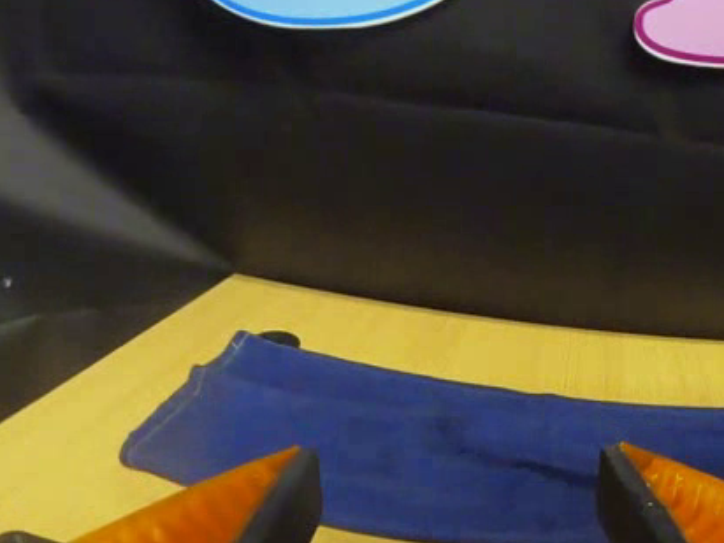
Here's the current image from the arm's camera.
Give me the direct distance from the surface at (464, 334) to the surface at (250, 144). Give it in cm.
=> 31 centimeters.
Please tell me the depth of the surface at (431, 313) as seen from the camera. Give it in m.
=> 0.62 meters.
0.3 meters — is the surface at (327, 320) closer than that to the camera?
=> No.
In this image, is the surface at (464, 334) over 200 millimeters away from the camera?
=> Yes.
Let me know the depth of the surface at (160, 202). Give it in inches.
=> 25 inches.
